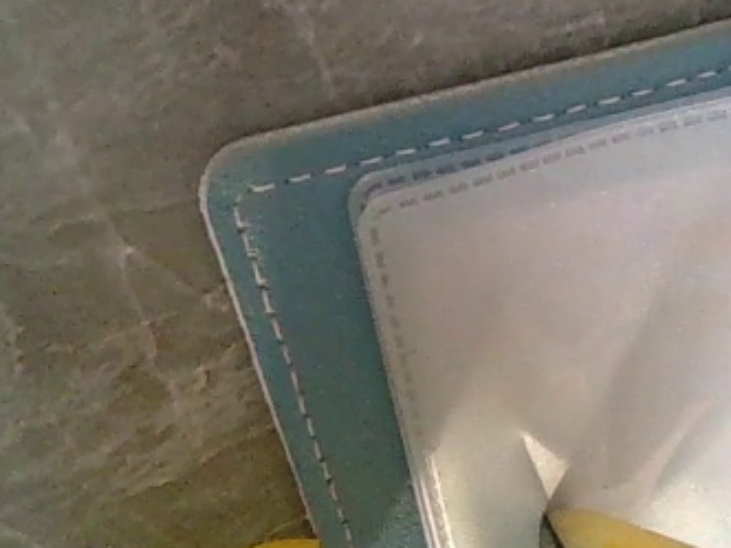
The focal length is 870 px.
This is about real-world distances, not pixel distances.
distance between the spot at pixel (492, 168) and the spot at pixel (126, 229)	0.03m
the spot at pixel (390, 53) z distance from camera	0.07m
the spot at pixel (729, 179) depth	0.08m
